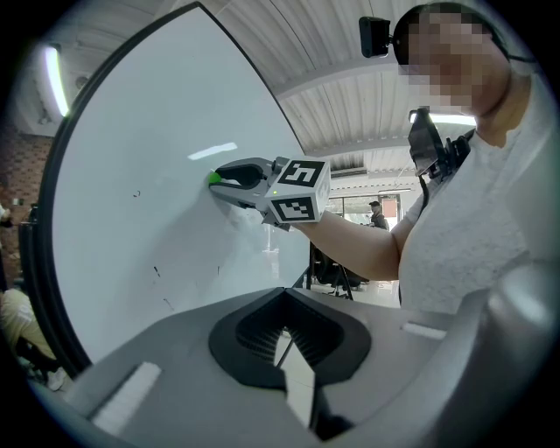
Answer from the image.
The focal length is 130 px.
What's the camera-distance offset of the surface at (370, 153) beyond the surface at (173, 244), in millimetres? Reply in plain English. The surface at (370, 153) is farther from the camera than the surface at (173, 244) by 2463 mm.
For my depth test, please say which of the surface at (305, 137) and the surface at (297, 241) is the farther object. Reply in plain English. In this photo, of the surface at (305, 137) and the surface at (297, 241), the more distant one is the surface at (305, 137).
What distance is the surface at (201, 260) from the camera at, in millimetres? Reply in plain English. The camera sees the surface at (201, 260) at a depth of 217 mm.
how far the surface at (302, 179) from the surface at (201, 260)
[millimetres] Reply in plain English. The straight-line distance between the surface at (302, 179) and the surface at (201, 260) is 220 mm.
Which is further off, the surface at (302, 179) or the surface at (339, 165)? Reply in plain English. Between the surface at (302, 179) and the surface at (339, 165), the more distant from the lens is the surface at (339, 165).
